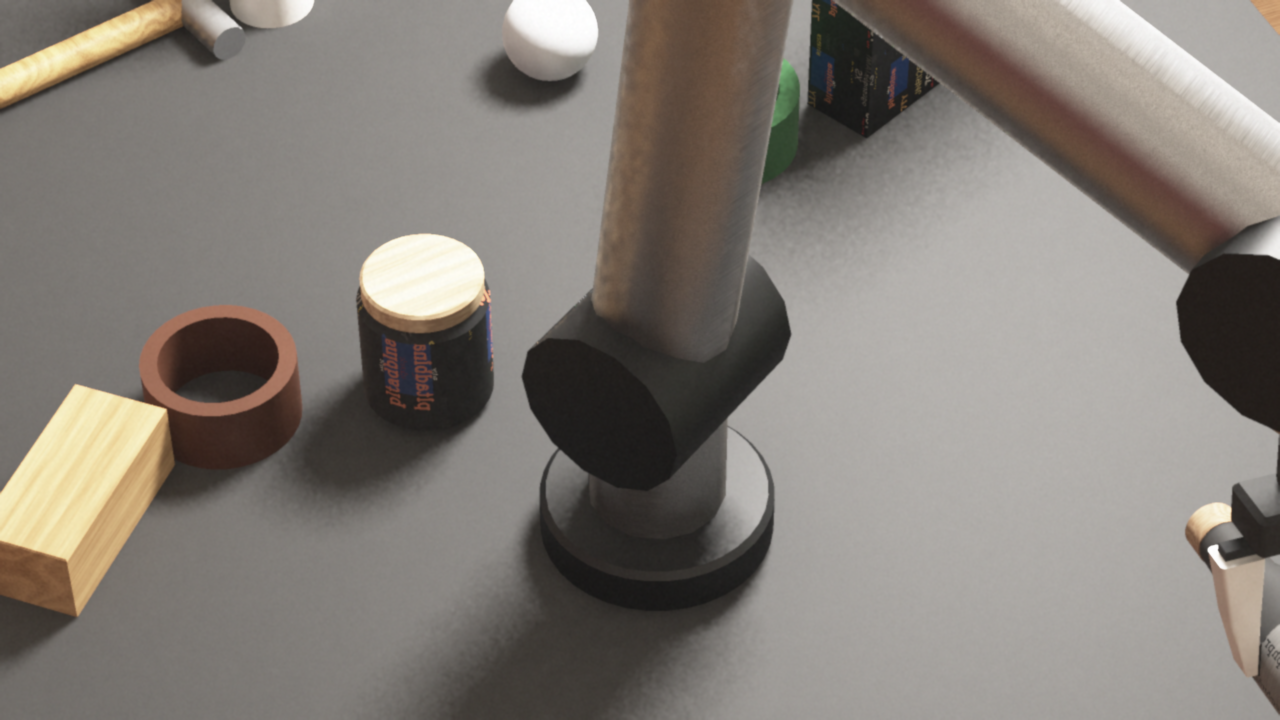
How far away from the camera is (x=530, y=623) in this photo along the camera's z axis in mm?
1968

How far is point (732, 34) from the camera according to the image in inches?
65.71

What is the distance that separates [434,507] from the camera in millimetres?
2034

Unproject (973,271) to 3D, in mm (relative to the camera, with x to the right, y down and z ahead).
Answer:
(221, -59, 2182)

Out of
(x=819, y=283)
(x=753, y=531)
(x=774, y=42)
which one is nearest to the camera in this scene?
(x=774, y=42)

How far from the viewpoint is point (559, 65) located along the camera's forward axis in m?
2.284

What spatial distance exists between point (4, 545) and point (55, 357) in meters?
0.212

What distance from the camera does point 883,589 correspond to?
1986 millimetres

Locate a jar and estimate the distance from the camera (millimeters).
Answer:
[425,332], 2016 millimeters

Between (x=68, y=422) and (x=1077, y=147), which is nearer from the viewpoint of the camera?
(x=1077, y=147)

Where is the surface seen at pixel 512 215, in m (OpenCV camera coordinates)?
(-0.086, -0.097, 2.222)

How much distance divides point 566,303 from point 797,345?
15.5cm

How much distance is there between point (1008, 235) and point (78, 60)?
2.167 ft

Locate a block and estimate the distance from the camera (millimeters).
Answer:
(80,497), 1970 millimeters

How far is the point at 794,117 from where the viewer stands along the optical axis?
2234 millimetres

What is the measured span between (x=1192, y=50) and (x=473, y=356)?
618 mm

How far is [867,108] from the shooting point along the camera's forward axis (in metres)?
2.257

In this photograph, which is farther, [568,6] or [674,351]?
[568,6]

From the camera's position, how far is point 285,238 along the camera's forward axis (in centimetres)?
220.6
